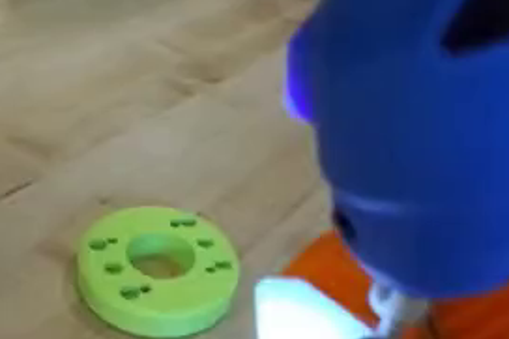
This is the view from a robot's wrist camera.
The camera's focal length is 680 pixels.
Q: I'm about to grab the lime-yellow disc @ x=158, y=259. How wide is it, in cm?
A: 8.4 cm
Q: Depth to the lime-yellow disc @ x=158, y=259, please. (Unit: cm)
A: 38.1 cm
